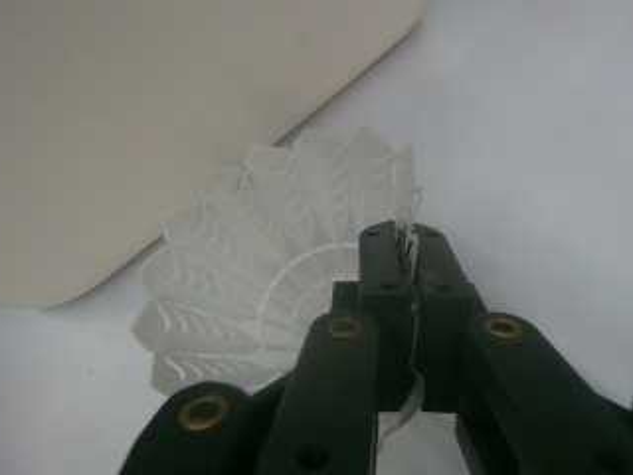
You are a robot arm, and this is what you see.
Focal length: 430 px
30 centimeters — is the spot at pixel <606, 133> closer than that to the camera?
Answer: yes
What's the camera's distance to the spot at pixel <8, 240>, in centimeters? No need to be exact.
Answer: roughly 13 centimeters
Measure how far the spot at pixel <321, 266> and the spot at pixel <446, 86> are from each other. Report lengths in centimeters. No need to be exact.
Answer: roughly 12 centimeters
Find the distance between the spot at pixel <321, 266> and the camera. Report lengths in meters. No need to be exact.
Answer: roughly 0.16 meters
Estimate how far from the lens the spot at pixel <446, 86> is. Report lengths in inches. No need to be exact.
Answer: roughly 8 inches
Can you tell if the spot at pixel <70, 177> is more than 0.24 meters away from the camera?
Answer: no
